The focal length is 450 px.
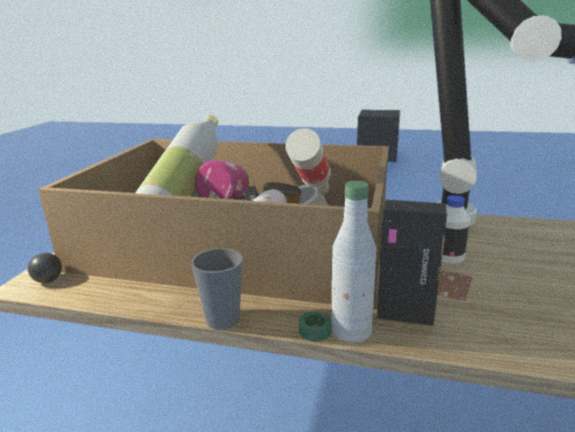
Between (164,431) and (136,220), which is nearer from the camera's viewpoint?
(136,220)

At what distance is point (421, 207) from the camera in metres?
0.635

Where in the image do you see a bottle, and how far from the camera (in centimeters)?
(455, 230), 83.3 centimeters

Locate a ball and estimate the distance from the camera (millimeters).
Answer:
(44, 267), 795 millimeters

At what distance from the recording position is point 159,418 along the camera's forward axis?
4.492 ft

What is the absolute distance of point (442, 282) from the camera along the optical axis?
31.36 inches

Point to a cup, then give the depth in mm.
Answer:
(219,285), 644 mm

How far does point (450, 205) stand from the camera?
2.740ft

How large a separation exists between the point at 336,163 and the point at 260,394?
83.3 centimetres

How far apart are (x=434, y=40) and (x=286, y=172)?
42.8cm

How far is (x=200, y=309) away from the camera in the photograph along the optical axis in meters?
0.737

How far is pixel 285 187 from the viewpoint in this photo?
0.973 m

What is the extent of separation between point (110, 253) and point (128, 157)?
0.310m

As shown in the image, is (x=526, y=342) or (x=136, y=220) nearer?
(x=526, y=342)

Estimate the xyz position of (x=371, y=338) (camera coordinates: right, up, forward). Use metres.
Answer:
(0.123, -0.180, 0.657)

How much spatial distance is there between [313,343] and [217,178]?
36.0cm

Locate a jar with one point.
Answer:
(221, 180)

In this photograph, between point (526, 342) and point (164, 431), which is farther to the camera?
point (164, 431)

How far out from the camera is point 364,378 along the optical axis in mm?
1509

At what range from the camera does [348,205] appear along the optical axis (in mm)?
592

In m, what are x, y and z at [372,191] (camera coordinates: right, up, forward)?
(0.199, 0.058, 1.055)
